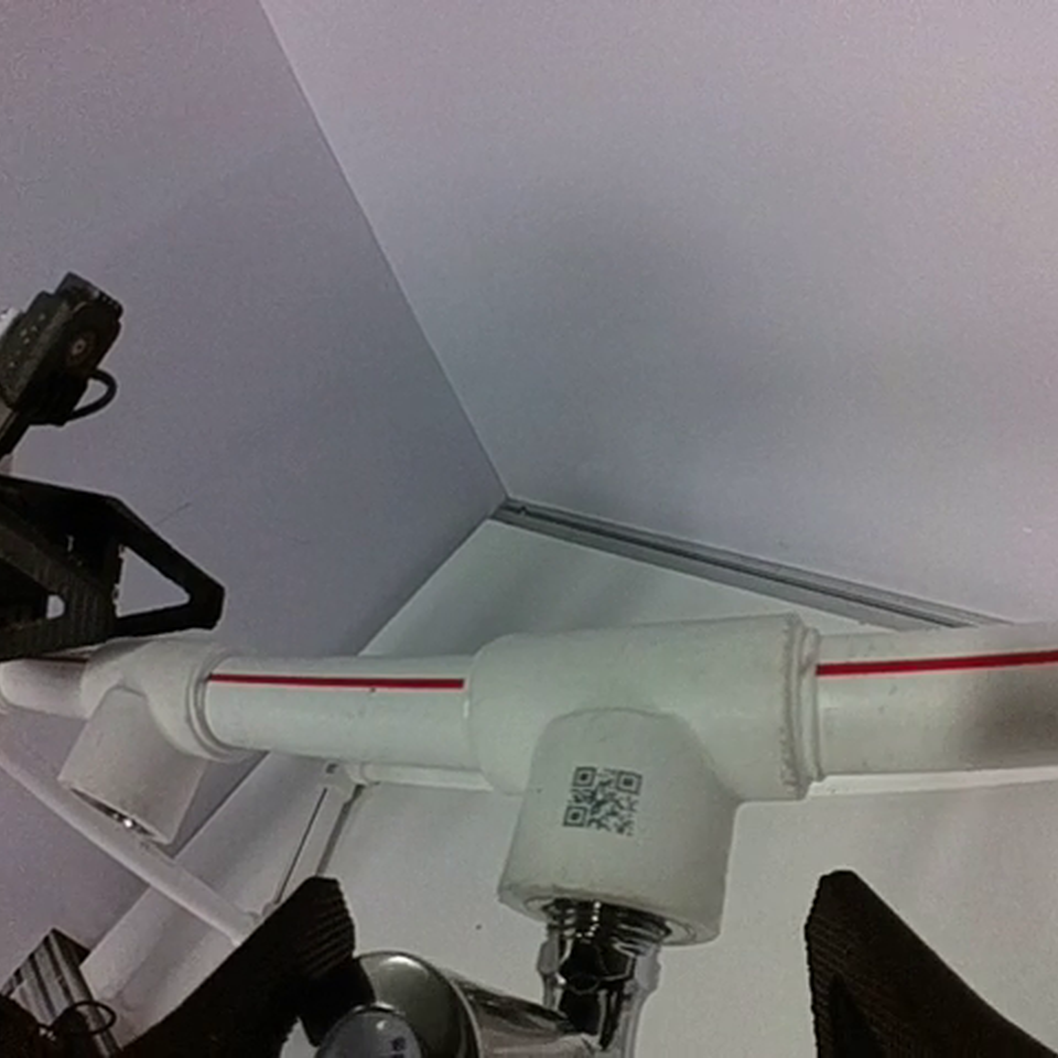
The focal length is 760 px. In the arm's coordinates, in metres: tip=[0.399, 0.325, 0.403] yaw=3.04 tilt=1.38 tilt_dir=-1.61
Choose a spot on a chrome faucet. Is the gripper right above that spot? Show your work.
Chrome faucet: at (598, 984)
Spot straight below the gripper: (635, 950)
Offset right in the image: about -0.007 m
Offset up in the image: about -0.005 m
Image right, in the arm's axes = (cos(yaw), sin(yaw)) = (cos(3.04), sin(3.04)) = (-0.995, 0.101)
Image up, in the arm's axes = (-sin(yaw), cos(yaw)) = (-0.101, -0.995)
Move = offset right * image right + offset up * image up = -0.007 * (-0.995, 0.101) + (-0.005) * (-0.101, -0.995) = (0.007, 0.004) m
New position = tip + move = (0.399, 0.325) + (0.007, 0.004) = (0.406, 0.329) m
Length of the move = sqrt(0.007^2 + 0.004^2) = 0.008 m
Lined up (within 0.02 m)? 0.008 < 0.02, so yes
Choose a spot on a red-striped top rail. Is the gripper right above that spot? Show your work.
Red-striped top rail: at (1041, 697)
Spot straight below the gripper: (635, 950)
Offset right in the image: about 0.070 m
Offset up in the image: about 0.022 m
Image right, in the arm's axes = (cos(yaw), sin(yaw)) = (cos(3.04), sin(3.04)) = (-0.995, 0.101)
Image up, in the arm's axes = (-sin(yaw), cos(yaw)) = (-0.101, -0.995)
Move = offset right * image right + offset up * image up = 0.070 * (-0.995, 0.101) + 0.022 * (-0.101, -0.995) = (-0.072, -0.015) m
New position = tip + move = (0.399, 0.325) + (-0.072, -0.015) = (0.327, 0.310) m
Length of the move = sqrt((-0.072)^2 + (-0.015)^2) = 0.074 m
Lined up (within 0.02 m)? 0.074 >= 0.02, so no
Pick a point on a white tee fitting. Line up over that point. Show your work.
White tee fitting: at (644, 697)
Spot straight below the gripper: (635, 950)
Offset right in the image: about 0.007 m
Offset up in the image: about 0.039 m
Image right, in the arm's axes = (cos(yaw), sin(yaw)) = (cos(3.04), sin(3.04)) = (-0.995, 0.101)
Image up, in the arm's axes = (-sin(yaw), cos(yaw)) = (-0.101, -0.995)
Move = offset right * image right + offset up * image up = 0.007 * (-0.995, 0.101) + 0.039 * (-0.101, -0.995) = (-0.011, -0.038) m
New position = tip + move = (0.399, 0.325) + (-0.011, -0.038) = (0.388, 0.287) m
Length of the move = sqrt((-0.011)^2 + (-0.038)^2) = 0.040 m
Lined up already (within 0.02 m)? 0.040 >= 0.02, so no
